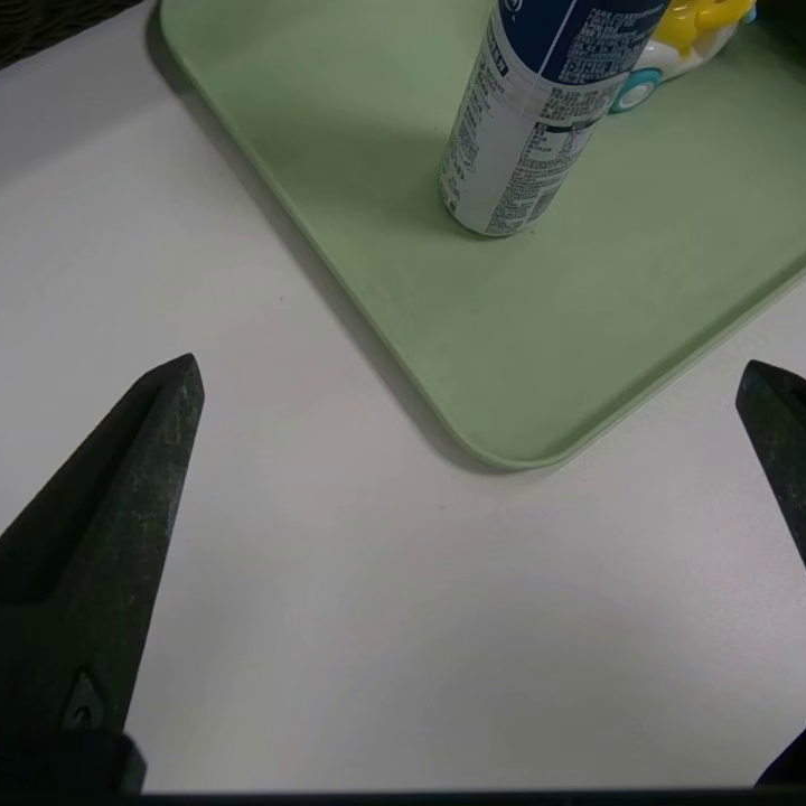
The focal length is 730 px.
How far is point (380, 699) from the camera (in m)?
0.26
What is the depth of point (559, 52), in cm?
20.8
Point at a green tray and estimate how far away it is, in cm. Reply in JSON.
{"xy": [543, 322], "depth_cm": 30.7}
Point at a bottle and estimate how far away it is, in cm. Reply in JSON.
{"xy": [563, 46], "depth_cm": 20.6}
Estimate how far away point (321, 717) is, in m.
0.26
